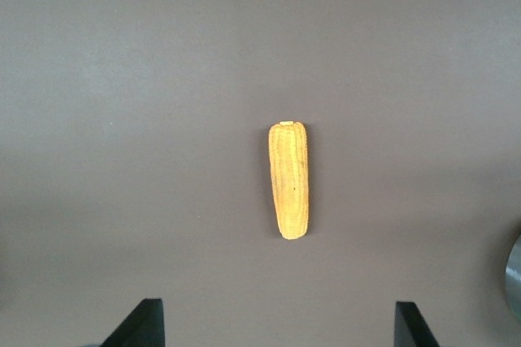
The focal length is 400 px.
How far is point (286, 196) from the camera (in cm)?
50.7
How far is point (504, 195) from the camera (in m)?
0.556
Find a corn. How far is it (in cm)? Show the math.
Position in the image: (287, 137)
Edges: (286, 121), (291, 239)
Size in the image = sqrt((291 - 286)^2 + (239 - 121)^2) = 118 px
Real size ≈ 15.6 cm
Depth = focal length * real size / size in the image = 400 * 15.6 / 118 = 52.9 cm
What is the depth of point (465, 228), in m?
0.563
